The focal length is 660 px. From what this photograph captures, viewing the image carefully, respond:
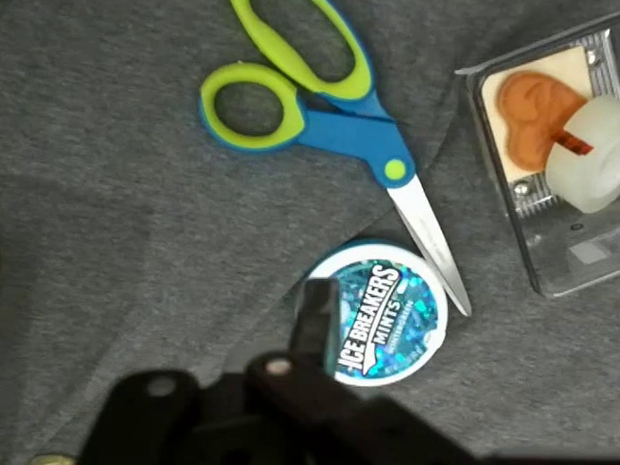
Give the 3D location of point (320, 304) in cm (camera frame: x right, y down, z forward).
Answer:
(0.3, 1.6, 14.3)

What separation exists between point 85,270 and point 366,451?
0.290 metres

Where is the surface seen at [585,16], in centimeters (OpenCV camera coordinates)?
(13.6, -10.7, 31.0)

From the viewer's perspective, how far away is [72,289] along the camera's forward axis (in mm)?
353

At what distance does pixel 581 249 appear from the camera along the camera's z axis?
292mm

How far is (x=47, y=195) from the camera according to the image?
0.339 metres

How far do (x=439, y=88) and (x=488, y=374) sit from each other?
16.6cm

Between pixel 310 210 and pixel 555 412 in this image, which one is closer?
pixel 310 210

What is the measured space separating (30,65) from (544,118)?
0.778 feet

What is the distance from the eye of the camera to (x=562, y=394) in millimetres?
375

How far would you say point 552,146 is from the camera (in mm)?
298

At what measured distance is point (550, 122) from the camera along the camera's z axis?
0.971 ft

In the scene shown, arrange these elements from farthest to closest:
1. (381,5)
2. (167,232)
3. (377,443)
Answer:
(167,232)
(381,5)
(377,443)

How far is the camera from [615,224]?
1.094ft

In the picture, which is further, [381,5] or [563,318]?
[563,318]

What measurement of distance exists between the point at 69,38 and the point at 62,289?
0.124 meters

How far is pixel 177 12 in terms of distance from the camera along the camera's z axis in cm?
31.2

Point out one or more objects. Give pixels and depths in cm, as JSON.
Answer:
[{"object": "flat block", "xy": [534, 118], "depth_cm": 29.6}, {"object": "mint tin", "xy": [391, 317], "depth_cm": 33.1}, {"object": "pale tape roll", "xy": [597, 152], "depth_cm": 28.4}]
